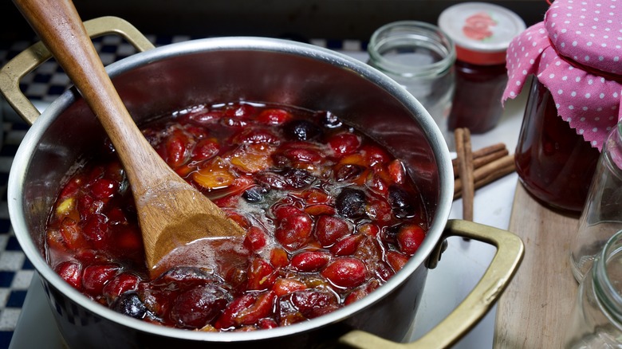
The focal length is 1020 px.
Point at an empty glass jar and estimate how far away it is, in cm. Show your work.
Pixel: (419, 65)
Opposite edges: (388, 24), (452, 147)
Size in pixels = √((452 - 388)² + (147 - 24)²) = 139 px
Actual size ≈ 9.8 cm
Depth = focal length · actual size / size in pixels = 1020 · 9.8 / 139 = 71.9 cm
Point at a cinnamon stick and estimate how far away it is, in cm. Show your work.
Pixel: (465, 170)
Opposite edges: (462, 128), (469, 220)
Size in pixels = √((469 - 462)² + (220 - 128)²) = 92 px
Actual size ≈ 5.8 cm
Depth = focal length · actual size / size in pixels = 1020 · 5.8 / 92 = 64.3 cm
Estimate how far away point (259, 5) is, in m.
0.829
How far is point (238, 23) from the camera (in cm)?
84.6
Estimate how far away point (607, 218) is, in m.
0.561
